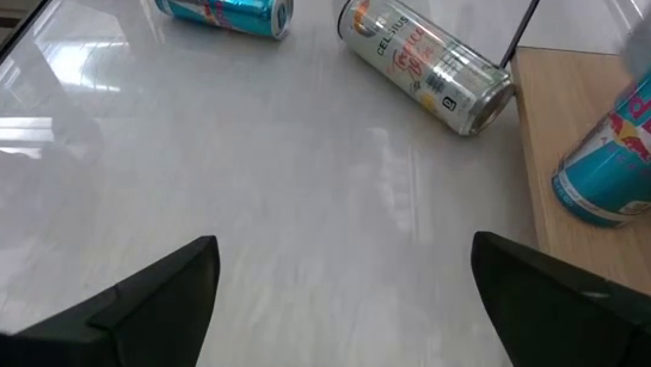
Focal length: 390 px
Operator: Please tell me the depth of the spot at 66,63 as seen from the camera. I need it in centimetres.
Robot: approximately 37.4 centimetres
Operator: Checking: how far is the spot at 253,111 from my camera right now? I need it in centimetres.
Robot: approximately 34.3 centimetres
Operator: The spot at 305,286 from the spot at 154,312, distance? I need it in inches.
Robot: approximately 7.6 inches
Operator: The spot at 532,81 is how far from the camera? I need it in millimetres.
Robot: approximately 304 millimetres
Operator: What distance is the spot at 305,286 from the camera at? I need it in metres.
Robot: approximately 0.256 metres
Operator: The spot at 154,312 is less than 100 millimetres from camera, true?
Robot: yes
